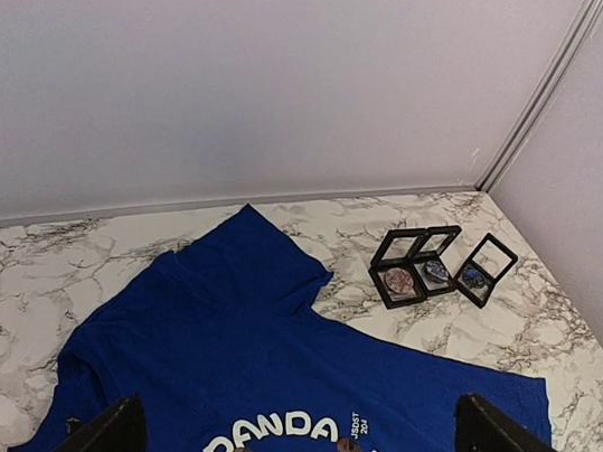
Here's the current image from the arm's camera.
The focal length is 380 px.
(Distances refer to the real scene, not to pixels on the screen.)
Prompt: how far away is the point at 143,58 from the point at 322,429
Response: approx. 45.0cm

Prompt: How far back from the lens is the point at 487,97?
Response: approx. 64.4cm

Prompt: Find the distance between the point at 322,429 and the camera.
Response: approx. 35.7cm

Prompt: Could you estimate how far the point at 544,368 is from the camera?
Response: approx. 49.7cm

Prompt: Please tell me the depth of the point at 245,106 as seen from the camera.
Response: approx. 47.7cm

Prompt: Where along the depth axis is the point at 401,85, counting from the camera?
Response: approx. 55.0cm

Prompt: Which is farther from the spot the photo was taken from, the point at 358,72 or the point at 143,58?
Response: the point at 358,72

